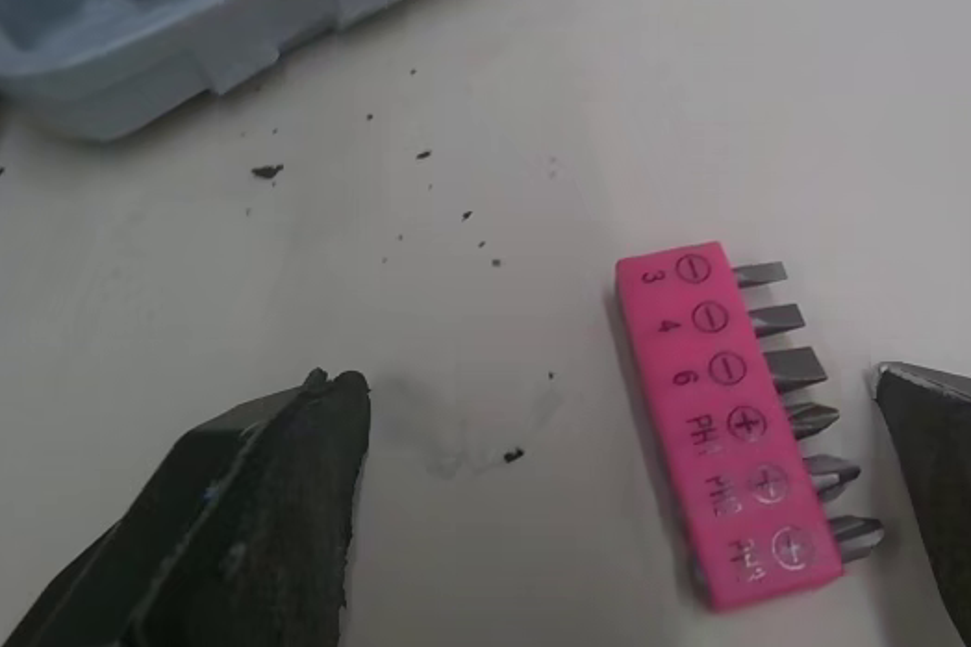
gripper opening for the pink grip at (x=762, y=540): 1.6 centimetres
